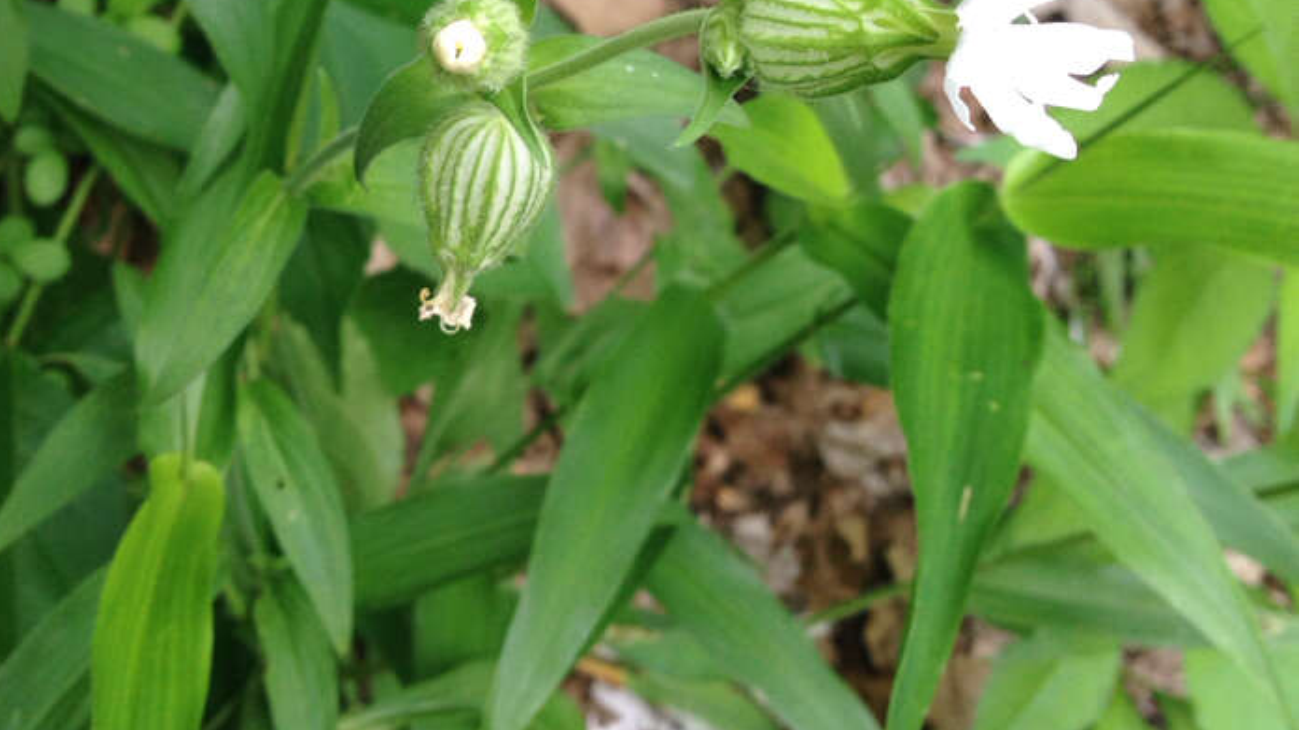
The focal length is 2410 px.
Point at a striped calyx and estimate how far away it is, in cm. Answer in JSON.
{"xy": [822, 23], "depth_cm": 20.1}
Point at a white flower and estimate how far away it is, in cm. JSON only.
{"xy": [1036, 47], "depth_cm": 20.4}
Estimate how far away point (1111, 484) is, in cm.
25.9
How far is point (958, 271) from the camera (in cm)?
26.0
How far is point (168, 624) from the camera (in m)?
0.242
